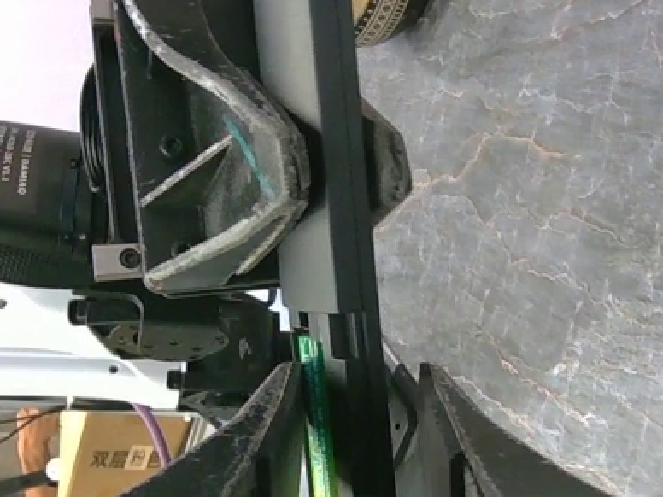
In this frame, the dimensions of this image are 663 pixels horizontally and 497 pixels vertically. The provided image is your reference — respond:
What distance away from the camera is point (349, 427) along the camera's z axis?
5.05 inches

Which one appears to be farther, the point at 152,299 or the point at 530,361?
the point at 530,361

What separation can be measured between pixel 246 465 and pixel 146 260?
0.349 feet

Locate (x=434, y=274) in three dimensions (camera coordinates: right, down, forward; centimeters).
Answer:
(7.3, 1.8, 46.6)

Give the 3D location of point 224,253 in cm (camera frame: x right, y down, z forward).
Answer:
(-2.4, 0.1, 15.5)

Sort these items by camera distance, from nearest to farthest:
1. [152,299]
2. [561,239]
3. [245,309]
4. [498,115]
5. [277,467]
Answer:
[277,467] → [152,299] → [561,239] → [498,115] → [245,309]

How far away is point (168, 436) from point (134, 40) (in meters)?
0.80

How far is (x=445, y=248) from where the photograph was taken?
45.8 centimetres

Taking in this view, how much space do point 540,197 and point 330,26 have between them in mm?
281

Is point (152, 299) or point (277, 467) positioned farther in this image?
point (152, 299)

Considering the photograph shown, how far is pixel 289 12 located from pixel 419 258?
363mm

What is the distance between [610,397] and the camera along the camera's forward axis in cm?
31.1

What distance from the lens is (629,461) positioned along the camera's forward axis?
0.29 m

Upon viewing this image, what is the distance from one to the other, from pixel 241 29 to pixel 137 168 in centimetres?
5.0

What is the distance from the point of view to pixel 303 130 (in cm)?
13.3

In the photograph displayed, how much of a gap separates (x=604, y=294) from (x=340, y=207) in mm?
242

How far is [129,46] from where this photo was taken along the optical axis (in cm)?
19.4

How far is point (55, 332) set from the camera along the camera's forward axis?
13.46 inches

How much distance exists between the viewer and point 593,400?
31.9 cm

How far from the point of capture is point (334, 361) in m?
0.13

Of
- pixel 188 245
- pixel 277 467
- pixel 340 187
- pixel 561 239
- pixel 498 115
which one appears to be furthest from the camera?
pixel 498 115

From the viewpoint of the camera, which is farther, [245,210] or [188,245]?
[188,245]

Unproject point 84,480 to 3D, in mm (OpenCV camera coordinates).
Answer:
(-342, 323, 923)
